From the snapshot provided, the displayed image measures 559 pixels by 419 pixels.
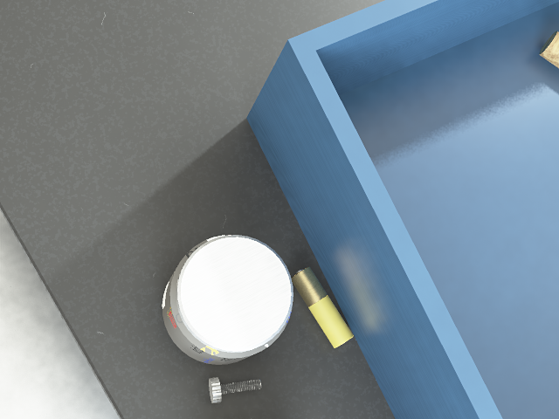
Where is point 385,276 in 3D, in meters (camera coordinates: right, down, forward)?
(0.072, 0.045, 0.672)

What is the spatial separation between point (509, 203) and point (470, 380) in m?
0.25

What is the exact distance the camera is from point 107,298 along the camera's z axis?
765 mm

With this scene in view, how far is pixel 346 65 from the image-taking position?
2.426ft

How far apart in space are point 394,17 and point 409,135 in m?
0.18

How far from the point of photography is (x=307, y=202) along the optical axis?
761mm

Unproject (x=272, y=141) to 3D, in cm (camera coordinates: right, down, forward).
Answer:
(-0.6, -5.3, 78.0)

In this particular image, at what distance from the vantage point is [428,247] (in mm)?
821

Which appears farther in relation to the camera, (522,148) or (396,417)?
(522,148)

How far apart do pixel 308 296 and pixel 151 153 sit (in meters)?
0.17

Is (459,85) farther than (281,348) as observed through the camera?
Yes

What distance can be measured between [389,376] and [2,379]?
1026 millimetres

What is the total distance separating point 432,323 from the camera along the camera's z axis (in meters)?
0.63

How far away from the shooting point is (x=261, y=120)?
78.3 cm

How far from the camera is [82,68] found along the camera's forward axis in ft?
2.62

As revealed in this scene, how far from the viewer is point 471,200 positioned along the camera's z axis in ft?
2.75
